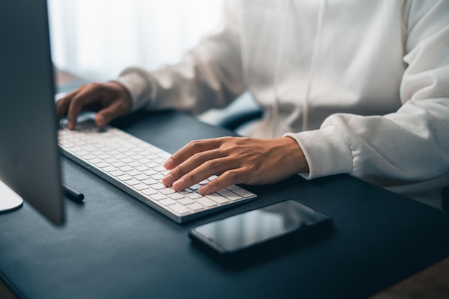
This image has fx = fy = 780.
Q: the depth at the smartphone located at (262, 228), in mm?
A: 708 millimetres.
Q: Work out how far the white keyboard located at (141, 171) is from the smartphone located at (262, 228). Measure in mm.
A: 182 millimetres.
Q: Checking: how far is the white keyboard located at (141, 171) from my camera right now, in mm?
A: 833 millimetres.
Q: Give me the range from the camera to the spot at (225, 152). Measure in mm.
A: 835 millimetres.
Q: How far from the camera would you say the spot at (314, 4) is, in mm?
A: 1092 millimetres.
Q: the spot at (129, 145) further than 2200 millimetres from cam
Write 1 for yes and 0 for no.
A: 0
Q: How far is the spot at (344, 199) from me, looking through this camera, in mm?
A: 788 millimetres.
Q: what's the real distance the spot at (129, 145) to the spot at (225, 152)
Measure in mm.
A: 138 millimetres.
